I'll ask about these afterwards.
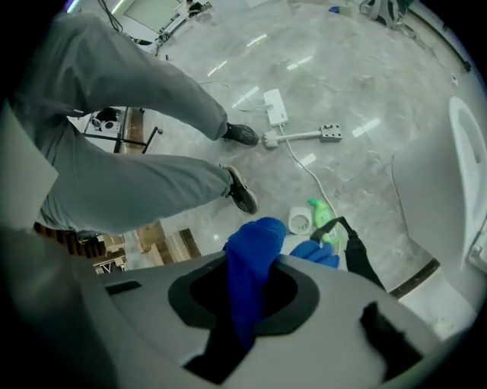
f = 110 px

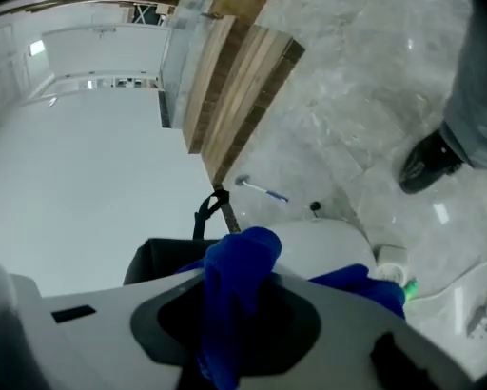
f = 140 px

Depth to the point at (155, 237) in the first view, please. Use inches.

39.6 in.

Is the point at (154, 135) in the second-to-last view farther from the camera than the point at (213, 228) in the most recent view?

Yes.

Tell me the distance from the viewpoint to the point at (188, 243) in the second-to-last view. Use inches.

31.8 in.

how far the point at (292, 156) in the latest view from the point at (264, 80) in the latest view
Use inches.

14.4 in.

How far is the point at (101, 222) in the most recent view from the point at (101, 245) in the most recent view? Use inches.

5.4 in.

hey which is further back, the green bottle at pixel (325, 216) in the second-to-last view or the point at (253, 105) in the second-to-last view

The point at (253, 105) in the second-to-last view.

